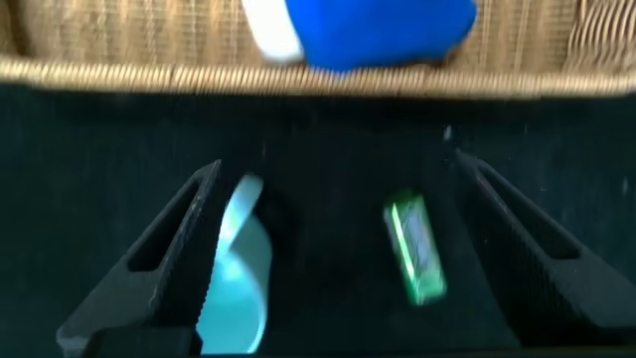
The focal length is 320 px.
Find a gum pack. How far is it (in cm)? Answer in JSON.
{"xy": [415, 248], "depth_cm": 24.2}
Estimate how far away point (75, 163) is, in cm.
23.4
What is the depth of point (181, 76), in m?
0.182
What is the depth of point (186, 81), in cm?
18.2
